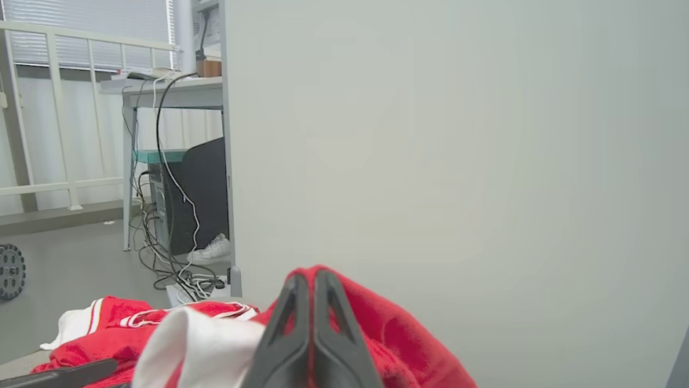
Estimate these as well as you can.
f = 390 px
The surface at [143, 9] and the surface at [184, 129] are 762 millimeters apart.
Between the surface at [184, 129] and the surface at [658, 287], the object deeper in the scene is the surface at [184, 129].
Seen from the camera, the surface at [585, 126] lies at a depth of 563 millimeters.
